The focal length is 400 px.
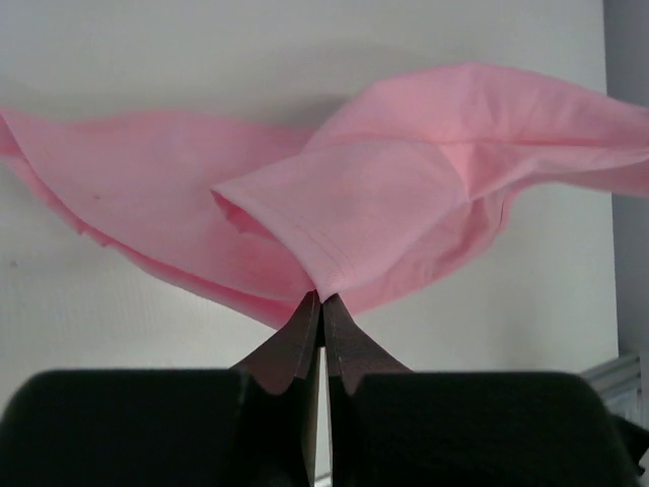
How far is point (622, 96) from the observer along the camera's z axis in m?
0.712

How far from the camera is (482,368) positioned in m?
0.543

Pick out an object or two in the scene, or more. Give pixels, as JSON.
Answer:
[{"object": "fabric", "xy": [385, 203]}]

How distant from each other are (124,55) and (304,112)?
17.3 cm

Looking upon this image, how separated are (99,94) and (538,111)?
35.9 centimetres

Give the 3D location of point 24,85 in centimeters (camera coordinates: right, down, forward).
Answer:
(-23.9, -13.0, 31.2)

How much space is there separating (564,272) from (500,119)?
415 millimetres

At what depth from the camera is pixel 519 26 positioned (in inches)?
22.54

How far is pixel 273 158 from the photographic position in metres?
0.400

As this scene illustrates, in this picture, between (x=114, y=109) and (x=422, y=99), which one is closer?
(x=422, y=99)

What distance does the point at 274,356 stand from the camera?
8.4 cm

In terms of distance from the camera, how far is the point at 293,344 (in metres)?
0.091

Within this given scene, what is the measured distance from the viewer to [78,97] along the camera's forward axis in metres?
0.327

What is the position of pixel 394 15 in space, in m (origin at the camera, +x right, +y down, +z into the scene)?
(0.082, -0.280, 0.472)

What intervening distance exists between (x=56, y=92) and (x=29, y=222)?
0.108 m

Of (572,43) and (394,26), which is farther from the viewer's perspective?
(572,43)

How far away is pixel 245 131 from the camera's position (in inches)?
15.35

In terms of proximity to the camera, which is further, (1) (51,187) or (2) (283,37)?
(2) (283,37)
